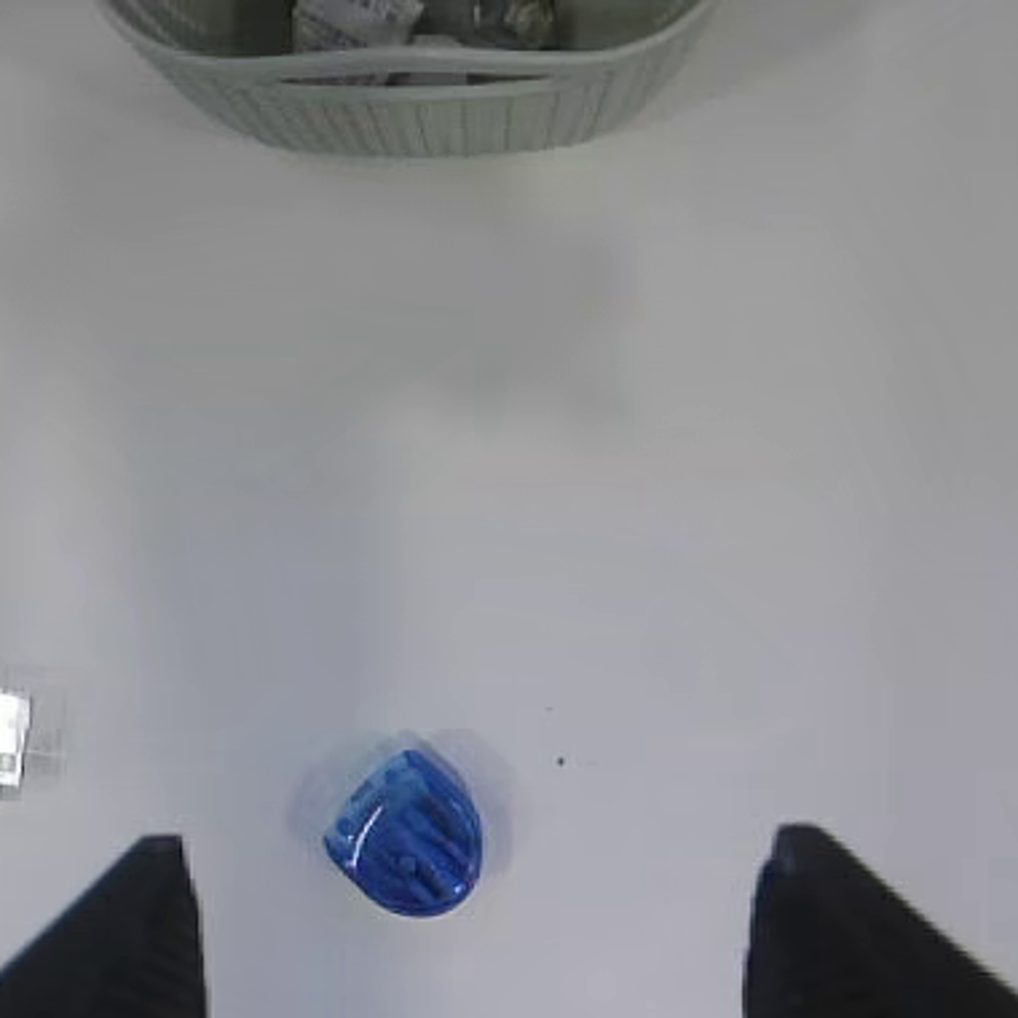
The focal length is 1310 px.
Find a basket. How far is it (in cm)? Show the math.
Position in the image: (561, 95)
Edges: (170, 79), (665, 79)
Size in the image = 665 - 170 = 495 px
Physical size ≈ 11.3 cm
Distance = focal length × physical size / size in the image = 1310 × 11.3 / 495 = 29.9 cm
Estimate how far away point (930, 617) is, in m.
0.36
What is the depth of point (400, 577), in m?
0.37
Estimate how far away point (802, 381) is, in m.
0.37
